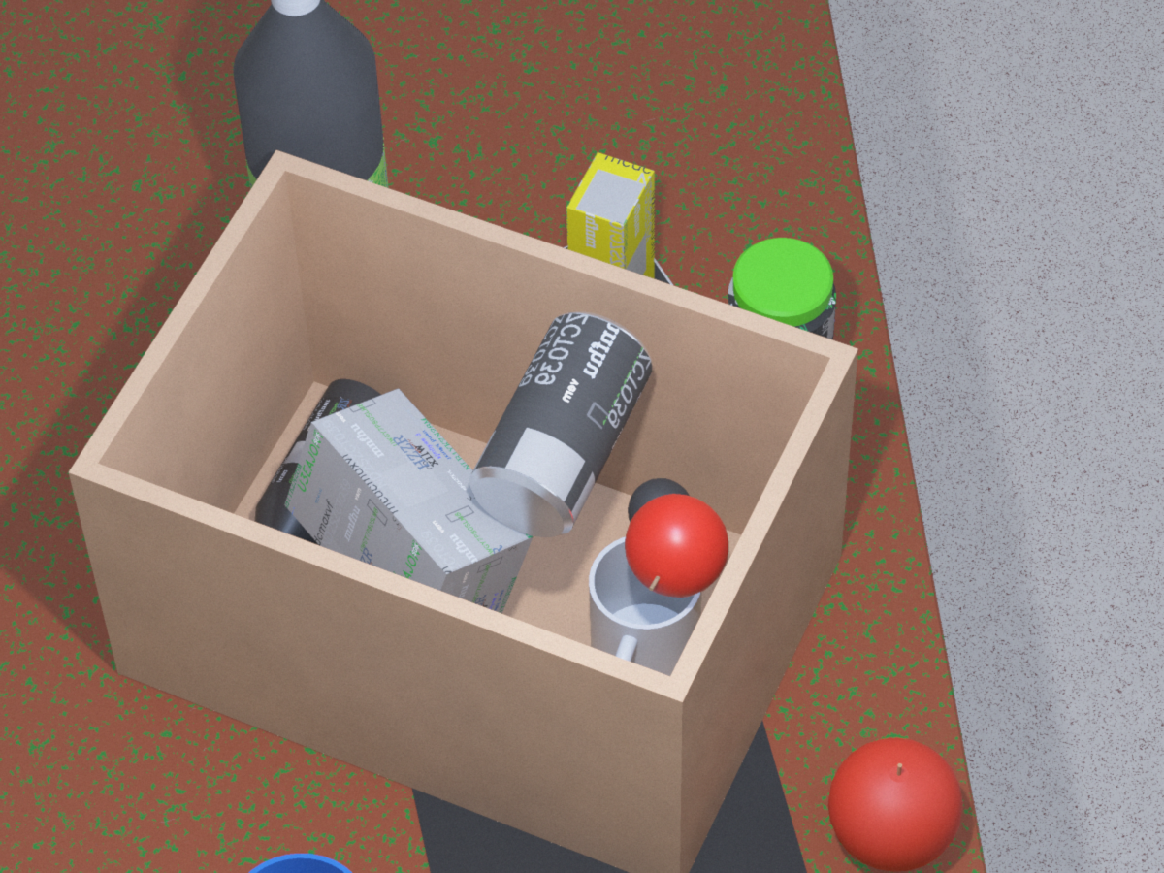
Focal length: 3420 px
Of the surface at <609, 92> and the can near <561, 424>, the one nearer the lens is the can near <561, 424>.
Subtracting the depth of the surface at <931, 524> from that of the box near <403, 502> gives -1.2m.
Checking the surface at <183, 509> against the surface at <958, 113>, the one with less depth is the surface at <183, 509>.
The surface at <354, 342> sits 2.2m from the camera.
